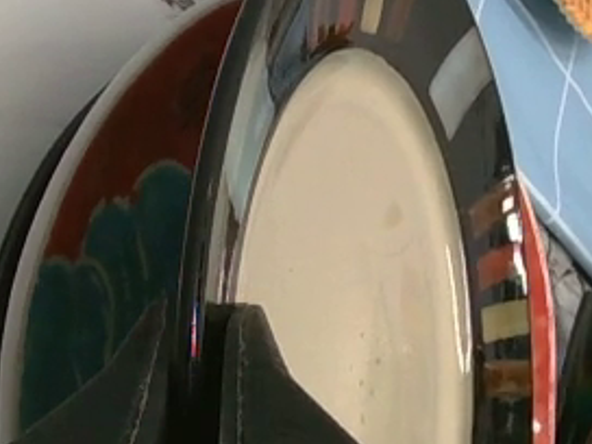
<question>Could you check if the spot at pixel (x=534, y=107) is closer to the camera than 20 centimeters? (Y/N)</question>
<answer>N</answer>
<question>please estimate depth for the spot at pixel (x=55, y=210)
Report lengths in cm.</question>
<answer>15.2 centimeters</answer>
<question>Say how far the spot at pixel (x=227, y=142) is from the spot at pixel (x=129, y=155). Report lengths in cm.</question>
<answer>3.6 centimeters</answer>
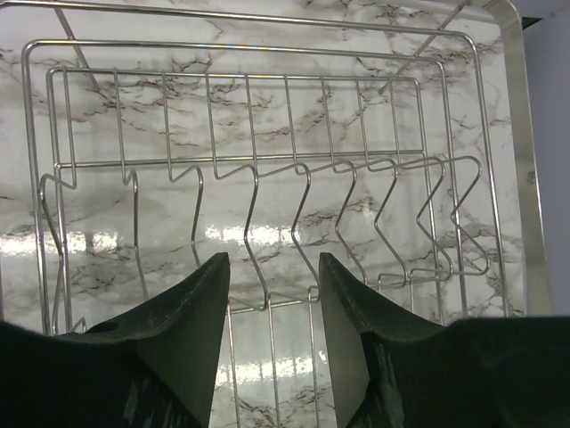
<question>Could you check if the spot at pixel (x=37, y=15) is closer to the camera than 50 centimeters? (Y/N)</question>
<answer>Y</answer>
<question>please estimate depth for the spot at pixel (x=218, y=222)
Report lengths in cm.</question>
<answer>27.3 centimeters</answer>
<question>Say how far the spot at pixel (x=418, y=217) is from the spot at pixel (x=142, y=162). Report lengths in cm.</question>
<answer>23.8 centimeters</answer>
